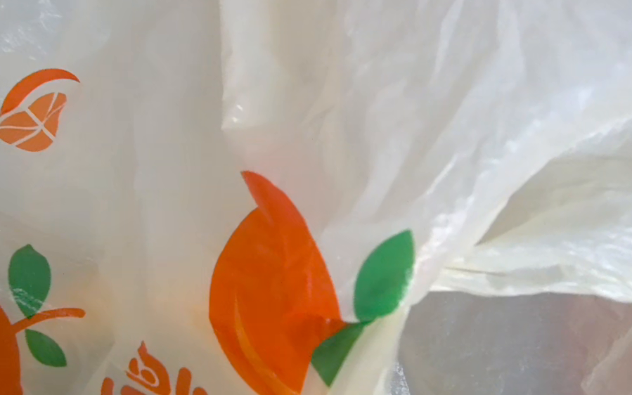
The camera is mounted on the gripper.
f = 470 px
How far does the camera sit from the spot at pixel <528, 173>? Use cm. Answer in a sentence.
The camera is separated from the spot at pixel <528, 173> by 6.6 centimetres.
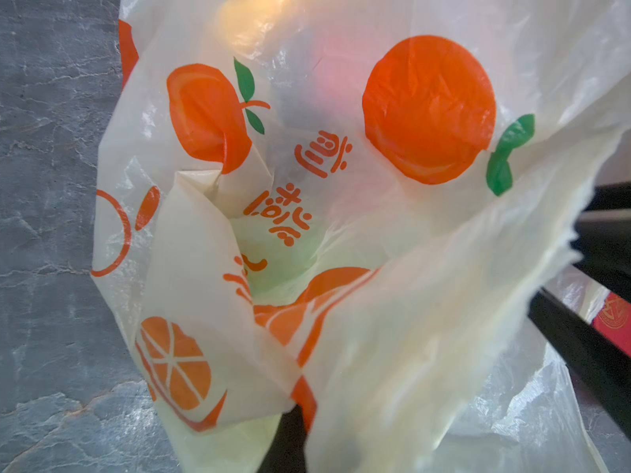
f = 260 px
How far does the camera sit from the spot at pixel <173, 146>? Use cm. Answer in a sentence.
The camera is separated from the spot at pixel <173, 146> by 11.2 centimetres.
